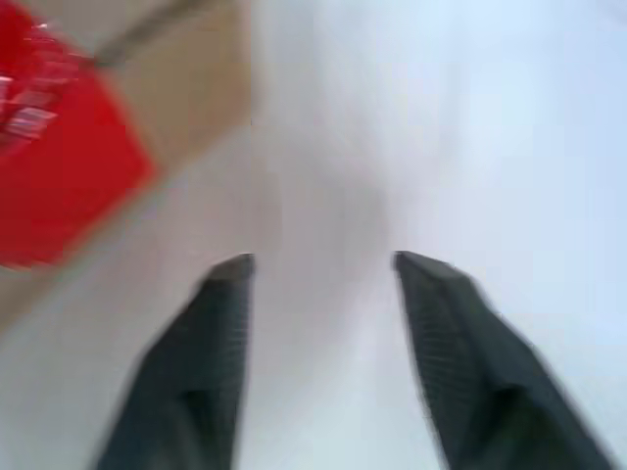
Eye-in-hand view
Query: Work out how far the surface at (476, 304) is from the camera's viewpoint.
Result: about 2.8 in
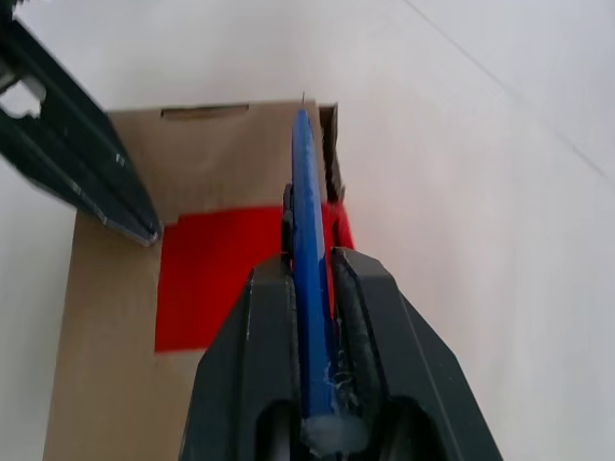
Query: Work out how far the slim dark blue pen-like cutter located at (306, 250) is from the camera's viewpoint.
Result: about 3.2 in
